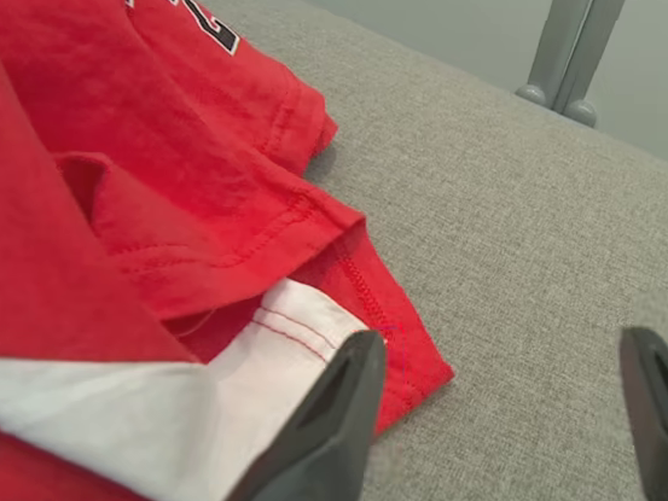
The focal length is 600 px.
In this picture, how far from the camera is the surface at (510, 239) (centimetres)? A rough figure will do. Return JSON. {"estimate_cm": 24}
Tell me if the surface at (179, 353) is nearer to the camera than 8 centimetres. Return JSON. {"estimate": false}
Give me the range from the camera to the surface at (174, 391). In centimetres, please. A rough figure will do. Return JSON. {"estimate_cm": 14}
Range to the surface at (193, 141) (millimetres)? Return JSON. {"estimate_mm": 194}
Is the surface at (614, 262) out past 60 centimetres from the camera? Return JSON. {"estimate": false}
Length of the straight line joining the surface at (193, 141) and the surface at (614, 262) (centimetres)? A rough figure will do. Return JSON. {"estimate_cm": 17}
